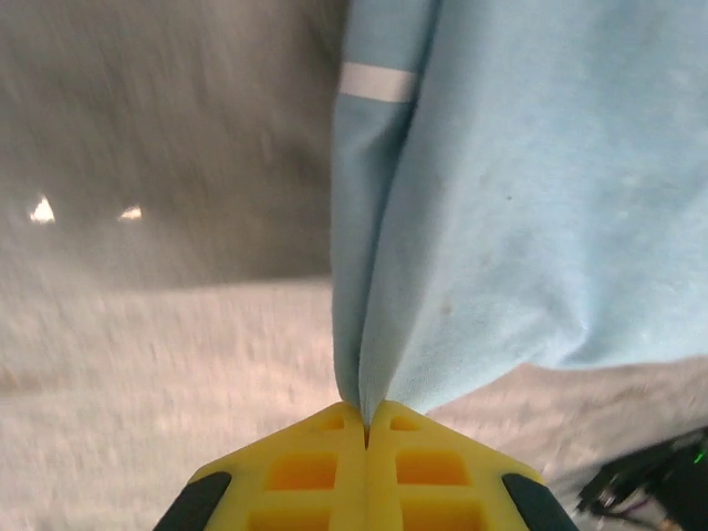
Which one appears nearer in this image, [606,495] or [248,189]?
[248,189]

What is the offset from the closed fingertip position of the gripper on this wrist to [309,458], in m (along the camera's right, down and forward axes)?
(-0.010, -0.004, -0.022)

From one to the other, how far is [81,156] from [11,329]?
42mm

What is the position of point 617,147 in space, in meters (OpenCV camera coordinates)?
(0.072, -0.033, 0.119)

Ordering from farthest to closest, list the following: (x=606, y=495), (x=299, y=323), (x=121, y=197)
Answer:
1. (x=606, y=495)
2. (x=299, y=323)
3. (x=121, y=197)

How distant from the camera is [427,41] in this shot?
81 millimetres

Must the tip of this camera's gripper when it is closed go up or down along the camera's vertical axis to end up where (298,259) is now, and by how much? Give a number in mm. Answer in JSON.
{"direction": "up", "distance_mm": 37}

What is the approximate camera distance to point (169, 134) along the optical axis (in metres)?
0.078

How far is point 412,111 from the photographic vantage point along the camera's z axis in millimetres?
88

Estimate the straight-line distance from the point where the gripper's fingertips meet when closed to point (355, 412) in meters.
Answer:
0.011

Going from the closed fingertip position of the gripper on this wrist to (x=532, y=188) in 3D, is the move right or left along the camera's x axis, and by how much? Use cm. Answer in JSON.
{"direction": "right", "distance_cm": 4.5}

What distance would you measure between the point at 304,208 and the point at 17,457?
98 mm

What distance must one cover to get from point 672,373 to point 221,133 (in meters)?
0.299

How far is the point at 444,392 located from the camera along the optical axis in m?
0.145

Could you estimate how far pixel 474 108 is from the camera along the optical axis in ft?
0.295

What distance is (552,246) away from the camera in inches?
5.21

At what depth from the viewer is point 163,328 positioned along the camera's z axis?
10.3cm

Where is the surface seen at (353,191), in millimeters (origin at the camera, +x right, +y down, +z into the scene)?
(-1, -15, 91)

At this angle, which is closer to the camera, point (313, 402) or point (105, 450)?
point (105, 450)

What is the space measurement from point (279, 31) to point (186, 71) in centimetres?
1.7

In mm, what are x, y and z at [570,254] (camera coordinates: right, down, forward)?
(68, -4, 138)

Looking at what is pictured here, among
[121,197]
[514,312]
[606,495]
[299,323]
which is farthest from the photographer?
[606,495]

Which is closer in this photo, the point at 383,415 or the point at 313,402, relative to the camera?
the point at 383,415

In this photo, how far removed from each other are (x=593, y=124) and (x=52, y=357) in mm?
142

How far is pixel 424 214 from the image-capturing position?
0.095 m

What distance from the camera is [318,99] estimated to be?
0.277 feet

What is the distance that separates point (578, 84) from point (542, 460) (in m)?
0.247
